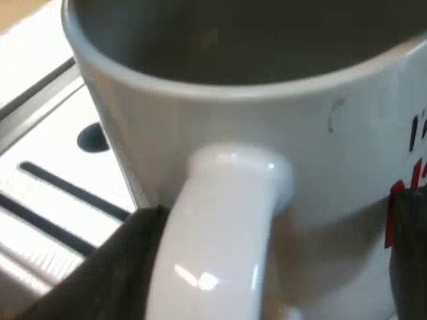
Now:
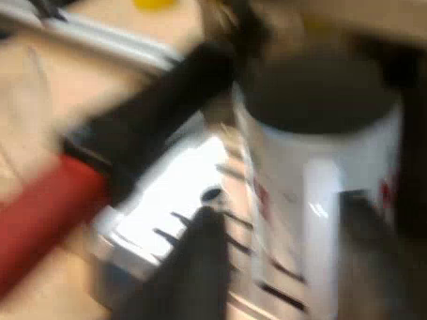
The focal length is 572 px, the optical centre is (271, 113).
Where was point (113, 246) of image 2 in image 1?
out of view
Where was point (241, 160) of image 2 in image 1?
hidden
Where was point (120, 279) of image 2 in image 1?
out of view
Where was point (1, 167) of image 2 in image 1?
out of view
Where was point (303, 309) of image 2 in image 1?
hidden
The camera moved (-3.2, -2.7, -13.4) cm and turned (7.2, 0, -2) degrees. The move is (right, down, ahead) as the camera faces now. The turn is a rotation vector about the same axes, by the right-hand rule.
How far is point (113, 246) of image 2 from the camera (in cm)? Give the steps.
In image 1: out of view, so can't triangulate
Estimated depth ≈ 34.0 cm
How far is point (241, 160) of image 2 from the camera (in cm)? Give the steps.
In image 1: hidden, so can't triangulate
Estimated depth ≈ 39.0 cm
